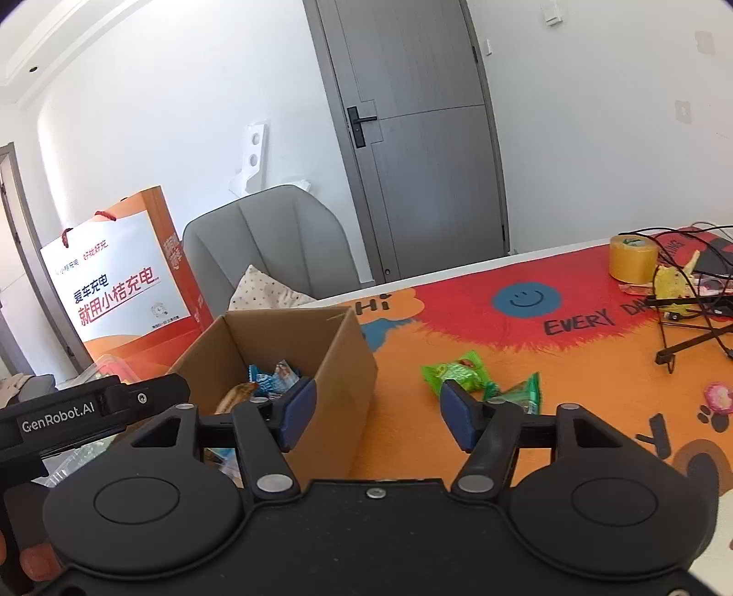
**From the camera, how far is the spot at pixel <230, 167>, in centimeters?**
Somewhere near 171.7 cm.

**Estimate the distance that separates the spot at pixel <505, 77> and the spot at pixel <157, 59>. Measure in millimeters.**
Around 1978 mm.

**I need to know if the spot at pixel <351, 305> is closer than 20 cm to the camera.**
No

